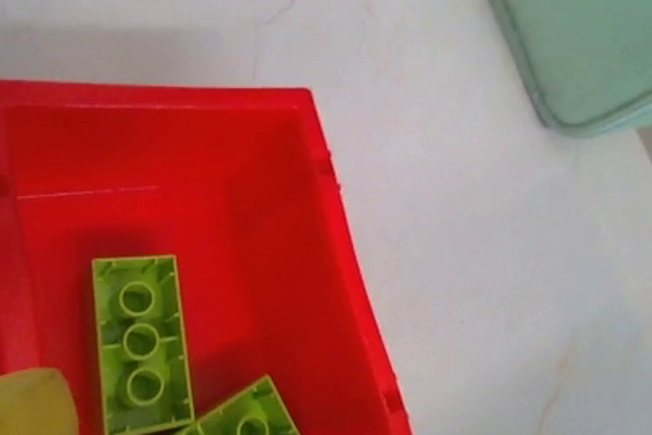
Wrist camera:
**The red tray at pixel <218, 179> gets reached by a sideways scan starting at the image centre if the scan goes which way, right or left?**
left

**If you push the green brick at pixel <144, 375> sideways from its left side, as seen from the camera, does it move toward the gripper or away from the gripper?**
toward the gripper

